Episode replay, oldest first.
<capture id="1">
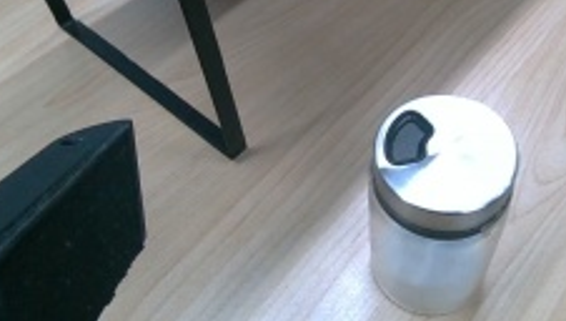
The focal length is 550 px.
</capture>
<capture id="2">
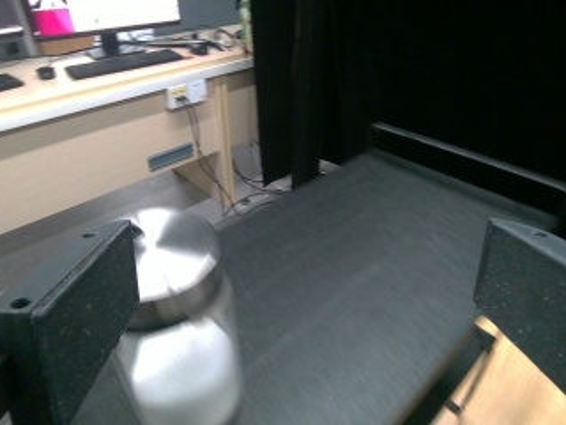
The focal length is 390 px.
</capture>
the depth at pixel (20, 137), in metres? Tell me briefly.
Approximately 1.267 m.
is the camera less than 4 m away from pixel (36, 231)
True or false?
true
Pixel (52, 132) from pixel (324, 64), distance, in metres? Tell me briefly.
1.047 m or so.
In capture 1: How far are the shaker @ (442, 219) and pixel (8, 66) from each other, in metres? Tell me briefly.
roughly 0.457 m
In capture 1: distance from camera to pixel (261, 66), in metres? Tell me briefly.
0.507 m.
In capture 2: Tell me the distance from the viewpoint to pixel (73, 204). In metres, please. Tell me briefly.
Roughly 1.513 m from the viewpoint.
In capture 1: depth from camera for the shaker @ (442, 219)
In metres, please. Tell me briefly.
0.259 m.
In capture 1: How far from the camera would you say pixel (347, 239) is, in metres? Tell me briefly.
Roughly 0.403 m.
